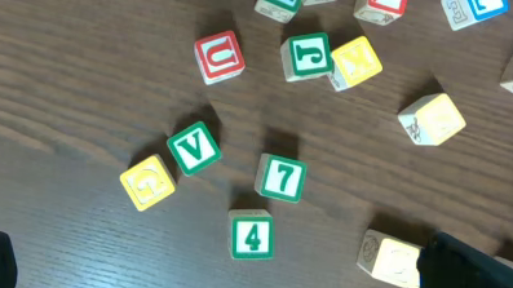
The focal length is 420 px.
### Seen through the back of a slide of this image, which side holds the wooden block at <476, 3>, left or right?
left

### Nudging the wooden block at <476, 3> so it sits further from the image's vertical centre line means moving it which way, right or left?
right

